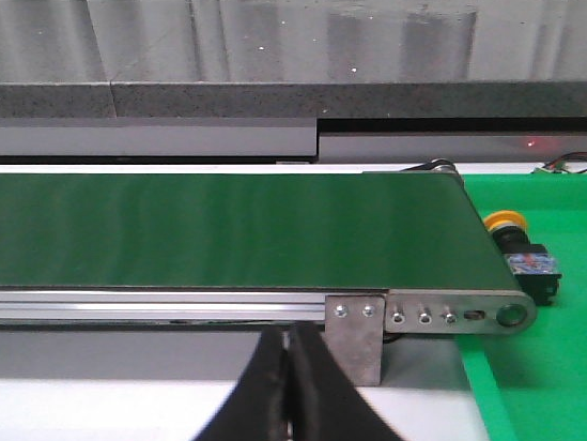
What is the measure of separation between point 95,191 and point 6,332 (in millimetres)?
116

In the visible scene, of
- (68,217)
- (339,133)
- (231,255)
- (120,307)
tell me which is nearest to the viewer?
(120,307)

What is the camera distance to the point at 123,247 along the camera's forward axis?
0.33m

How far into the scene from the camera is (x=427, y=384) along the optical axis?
32.5cm

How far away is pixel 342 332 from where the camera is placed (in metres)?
0.30

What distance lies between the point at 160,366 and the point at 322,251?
0.13 m

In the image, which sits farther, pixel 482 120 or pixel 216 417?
pixel 482 120

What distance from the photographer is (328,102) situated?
563 mm

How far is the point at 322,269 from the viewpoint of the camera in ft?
1.01

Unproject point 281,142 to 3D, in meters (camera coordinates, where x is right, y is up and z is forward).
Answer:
(-0.014, 0.089, 0.603)

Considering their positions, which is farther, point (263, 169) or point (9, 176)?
point (263, 169)

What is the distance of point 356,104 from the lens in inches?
22.14

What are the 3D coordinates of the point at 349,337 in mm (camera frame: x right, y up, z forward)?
(32, -68, 305)

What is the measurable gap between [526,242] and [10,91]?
53.0 centimetres

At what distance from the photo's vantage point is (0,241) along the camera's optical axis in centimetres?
33.7

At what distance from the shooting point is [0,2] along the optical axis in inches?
41.72

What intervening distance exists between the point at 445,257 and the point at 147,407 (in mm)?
198

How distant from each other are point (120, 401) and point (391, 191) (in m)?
0.23

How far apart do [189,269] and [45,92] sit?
366 millimetres

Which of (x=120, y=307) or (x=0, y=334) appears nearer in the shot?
(x=120, y=307)

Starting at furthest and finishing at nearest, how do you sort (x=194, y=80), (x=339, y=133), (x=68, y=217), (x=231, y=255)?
(x=339, y=133), (x=194, y=80), (x=68, y=217), (x=231, y=255)

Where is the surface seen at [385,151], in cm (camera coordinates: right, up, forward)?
(10.6, 7.9, 60.8)

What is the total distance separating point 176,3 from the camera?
1008 mm
